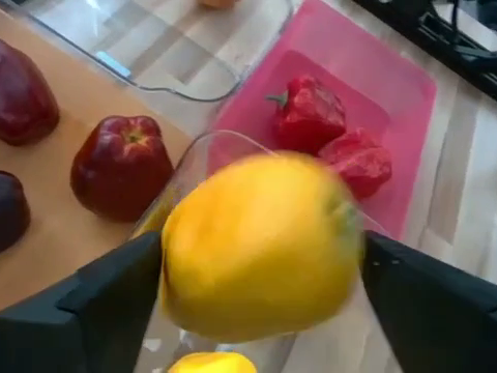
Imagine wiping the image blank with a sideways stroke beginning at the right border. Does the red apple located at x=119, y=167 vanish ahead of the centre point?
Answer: no
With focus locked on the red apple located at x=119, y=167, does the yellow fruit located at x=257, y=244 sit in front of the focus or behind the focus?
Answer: in front of the focus
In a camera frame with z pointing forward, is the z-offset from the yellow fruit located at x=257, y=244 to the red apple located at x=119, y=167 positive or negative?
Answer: positive
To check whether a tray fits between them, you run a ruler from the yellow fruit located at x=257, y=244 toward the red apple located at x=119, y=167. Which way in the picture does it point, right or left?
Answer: left
